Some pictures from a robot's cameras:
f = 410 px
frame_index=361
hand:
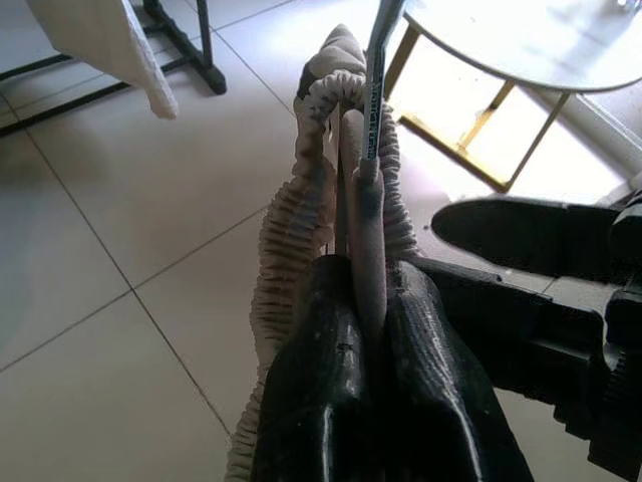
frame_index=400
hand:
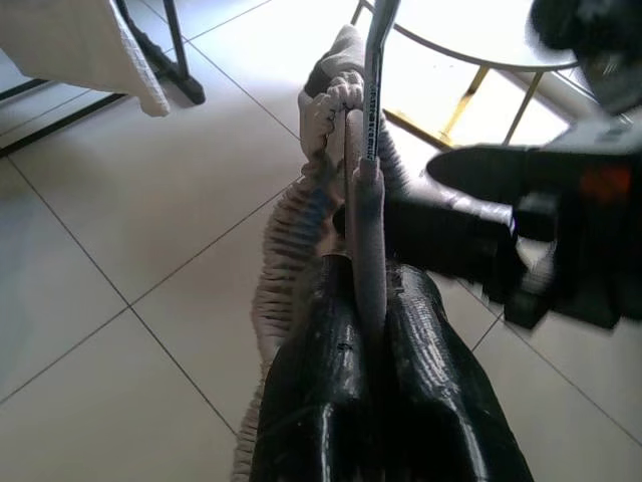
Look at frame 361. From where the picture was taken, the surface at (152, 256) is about 90.8 cm away.
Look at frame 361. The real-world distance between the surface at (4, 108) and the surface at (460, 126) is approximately 121.7 cm.
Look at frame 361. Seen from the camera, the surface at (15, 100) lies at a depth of 101.5 cm.
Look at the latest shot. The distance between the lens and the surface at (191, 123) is 109.3 cm.
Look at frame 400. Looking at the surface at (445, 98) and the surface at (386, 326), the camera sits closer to the surface at (386, 326).
